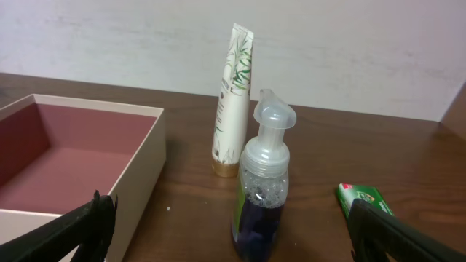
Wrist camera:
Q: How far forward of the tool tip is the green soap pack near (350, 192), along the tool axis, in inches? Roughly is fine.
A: 7 inches.
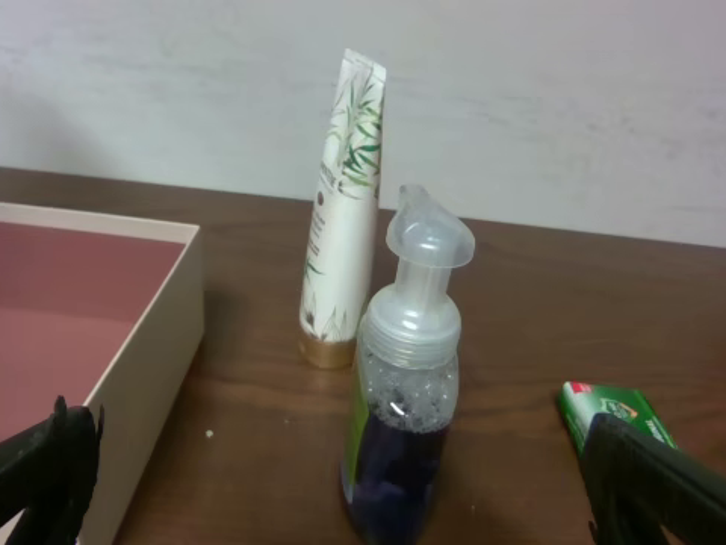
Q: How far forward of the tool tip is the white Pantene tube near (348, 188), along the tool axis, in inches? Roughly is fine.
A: 8 inches.
